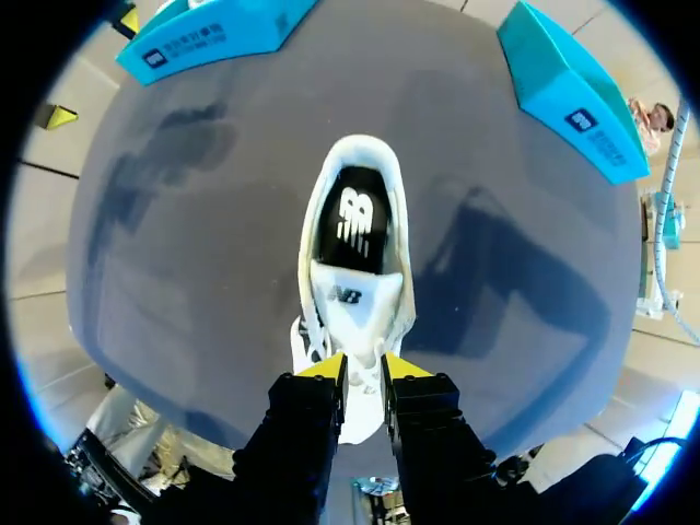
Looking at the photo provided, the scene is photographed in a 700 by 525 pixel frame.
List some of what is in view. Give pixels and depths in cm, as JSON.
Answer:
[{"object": "tongue", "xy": [348, 293], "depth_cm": 14.3}, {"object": "black insole", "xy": [352, 224], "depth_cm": 19.9}]

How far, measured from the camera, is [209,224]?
0.745 ft

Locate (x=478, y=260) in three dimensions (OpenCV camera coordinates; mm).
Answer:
(137, -10, 256)

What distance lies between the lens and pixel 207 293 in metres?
0.230

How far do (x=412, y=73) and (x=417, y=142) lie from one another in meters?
0.129

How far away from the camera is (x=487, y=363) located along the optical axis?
264mm

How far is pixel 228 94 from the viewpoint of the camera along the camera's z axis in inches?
8.55

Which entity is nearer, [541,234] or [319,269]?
[319,269]

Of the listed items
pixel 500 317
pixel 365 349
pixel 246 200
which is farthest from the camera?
pixel 500 317

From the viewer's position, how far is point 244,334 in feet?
0.775

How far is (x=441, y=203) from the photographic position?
24.8 cm

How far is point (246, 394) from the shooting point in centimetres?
23.9

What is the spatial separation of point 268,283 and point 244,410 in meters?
0.187

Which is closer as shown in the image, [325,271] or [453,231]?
[325,271]

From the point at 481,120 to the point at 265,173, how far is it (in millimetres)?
299

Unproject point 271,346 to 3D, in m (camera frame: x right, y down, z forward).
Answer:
(-0.108, 0.089, 0.240)

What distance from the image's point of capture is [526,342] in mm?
270

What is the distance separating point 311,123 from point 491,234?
26.0 centimetres
